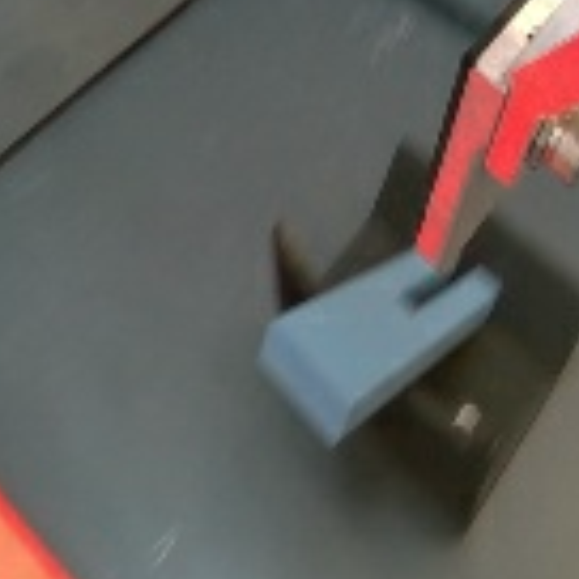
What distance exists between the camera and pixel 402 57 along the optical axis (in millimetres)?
461

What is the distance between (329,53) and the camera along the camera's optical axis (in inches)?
18.36

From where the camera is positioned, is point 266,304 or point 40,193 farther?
point 40,193

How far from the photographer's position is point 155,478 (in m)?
0.345

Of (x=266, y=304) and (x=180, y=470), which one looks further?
(x=266, y=304)

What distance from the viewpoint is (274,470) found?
34.5 centimetres

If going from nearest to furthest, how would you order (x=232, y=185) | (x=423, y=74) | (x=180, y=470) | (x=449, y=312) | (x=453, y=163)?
(x=453, y=163) < (x=449, y=312) < (x=180, y=470) < (x=232, y=185) < (x=423, y=74)

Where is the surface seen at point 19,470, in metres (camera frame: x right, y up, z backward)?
(-0.142, -0.071, -0.349)

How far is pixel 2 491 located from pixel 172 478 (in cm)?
8.9

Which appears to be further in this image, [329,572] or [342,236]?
[342,236]

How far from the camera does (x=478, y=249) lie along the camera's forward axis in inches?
14.27

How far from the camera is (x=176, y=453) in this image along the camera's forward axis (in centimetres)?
35.0

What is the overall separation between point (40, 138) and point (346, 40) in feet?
0.730

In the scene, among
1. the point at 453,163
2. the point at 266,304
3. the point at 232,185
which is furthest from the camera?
the point at 232,185

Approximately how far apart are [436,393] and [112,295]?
187 millimetres

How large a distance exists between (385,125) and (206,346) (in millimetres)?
162

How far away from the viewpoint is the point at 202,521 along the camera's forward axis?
1.101 ft

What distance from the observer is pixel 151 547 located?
1.086 ft

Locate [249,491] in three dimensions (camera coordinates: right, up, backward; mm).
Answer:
(-21, -75, -341)

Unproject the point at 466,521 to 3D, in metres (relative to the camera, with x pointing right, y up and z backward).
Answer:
(0.079, -0.078, -0.318)

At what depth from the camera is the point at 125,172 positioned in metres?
0.430

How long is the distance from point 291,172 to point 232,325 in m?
0.090

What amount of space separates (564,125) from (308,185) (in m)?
0.319
